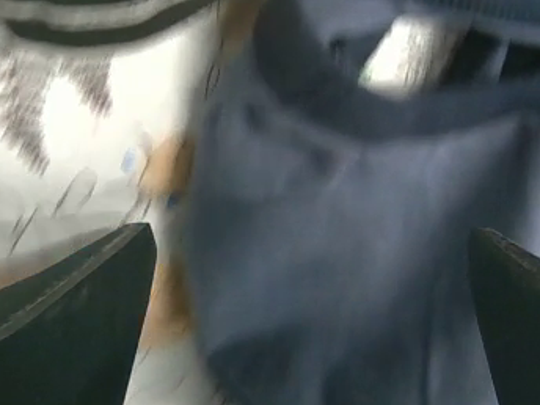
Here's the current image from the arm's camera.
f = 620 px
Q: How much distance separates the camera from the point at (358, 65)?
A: 17.6 cm
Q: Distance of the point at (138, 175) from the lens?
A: 15.6 cm
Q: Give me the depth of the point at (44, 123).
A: 13.8 cm
